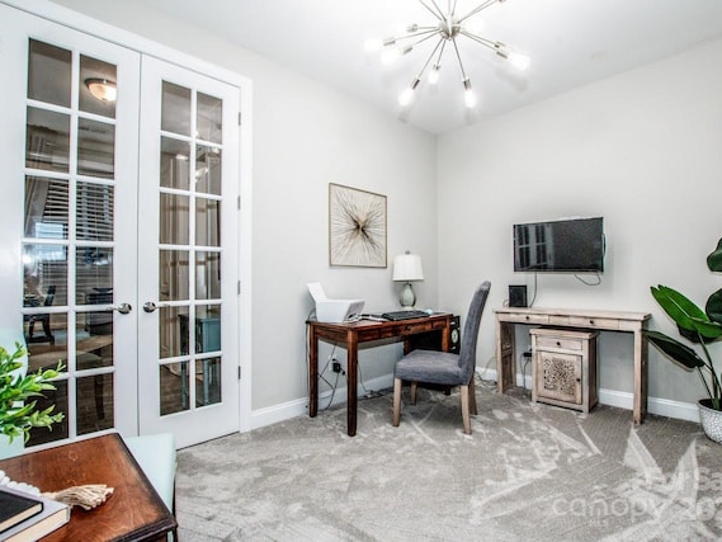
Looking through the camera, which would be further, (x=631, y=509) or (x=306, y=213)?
(x=306, y=213)

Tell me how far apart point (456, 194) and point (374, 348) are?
189 cm

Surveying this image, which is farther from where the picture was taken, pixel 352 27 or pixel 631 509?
pixel 352 27

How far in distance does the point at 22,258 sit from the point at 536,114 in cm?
394

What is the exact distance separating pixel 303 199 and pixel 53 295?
5.55 ft

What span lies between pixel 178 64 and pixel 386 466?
2.74m

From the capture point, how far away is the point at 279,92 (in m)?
2.95

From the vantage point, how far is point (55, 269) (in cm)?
205

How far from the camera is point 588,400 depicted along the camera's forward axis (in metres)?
2.91

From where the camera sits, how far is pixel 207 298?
2.57 m

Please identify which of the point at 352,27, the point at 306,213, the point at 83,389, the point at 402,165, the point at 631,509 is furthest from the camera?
the point at 402,165

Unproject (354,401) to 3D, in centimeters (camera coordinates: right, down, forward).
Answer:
(-4, 89, 260)

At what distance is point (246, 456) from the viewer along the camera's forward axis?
2313 millimetres

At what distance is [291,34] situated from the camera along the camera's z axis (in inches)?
102

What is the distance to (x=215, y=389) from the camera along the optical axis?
260 centimetres

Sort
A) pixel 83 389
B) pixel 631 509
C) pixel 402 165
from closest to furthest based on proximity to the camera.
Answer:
1. pixel 631 509
2. pixel 83 389
3. pixel 402 165

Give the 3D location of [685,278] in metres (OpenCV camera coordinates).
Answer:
(2.39, 0.06, 2.76)

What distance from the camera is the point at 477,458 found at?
222 cm

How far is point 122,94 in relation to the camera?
7.34 feet

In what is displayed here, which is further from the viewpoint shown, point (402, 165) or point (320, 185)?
point (402, 165)

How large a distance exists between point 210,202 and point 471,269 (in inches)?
104

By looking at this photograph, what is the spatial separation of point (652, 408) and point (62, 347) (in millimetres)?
3937

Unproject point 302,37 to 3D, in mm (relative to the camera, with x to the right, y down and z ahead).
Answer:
(-395, -1589, 2624)
